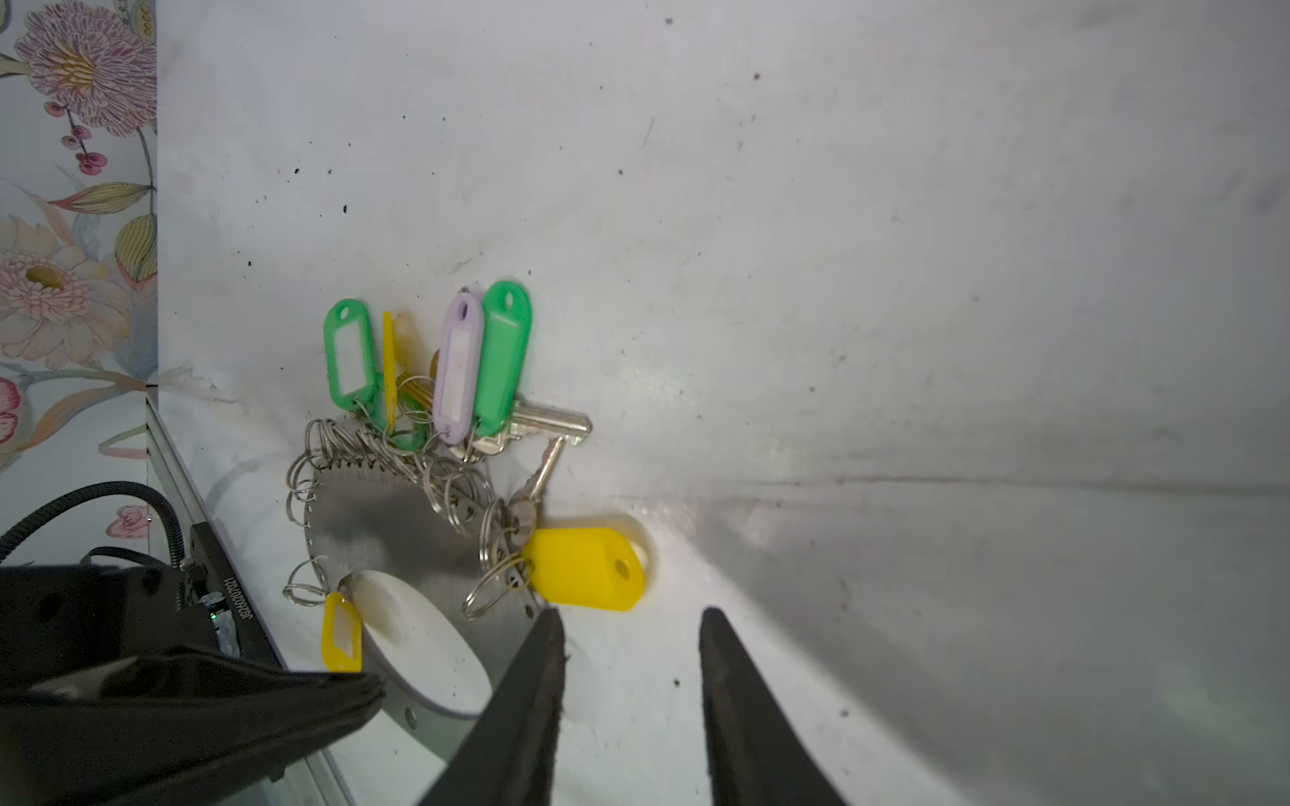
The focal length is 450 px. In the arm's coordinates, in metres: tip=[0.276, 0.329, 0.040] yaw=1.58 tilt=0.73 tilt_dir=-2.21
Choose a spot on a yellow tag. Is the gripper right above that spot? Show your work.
Yellow tag: at (586, 569)
Where the gripper would land: (685, 584)
Error right in the image ≈ -0.029 m
Error up in the image ≈ -0.002 m
Image right, in the arm's axes = (cos(yaw), sin(yaw)) = (cos(1.58), sin(1.58)) = (-0.009, 1.000)
Image up, in the arm's axes = (-sin(yaw), cos(yaw)) = (-1.000, -0.009)
Move = error right · image right + error up · image up = -0.029 · (-0.009, 1.000) + (-0.002) · (-1.000, -0.009) = (0.002, -0.029) m
New position = tip + move = (0.276, 0.329) + (0.002, -0.029) = (0.278, 0.300) m
Length of the move = √(0.002² + (-0.029)²) = 0.029 m
Lined up (within 0.02 m)? 0.029 ≥ 0.02, so no
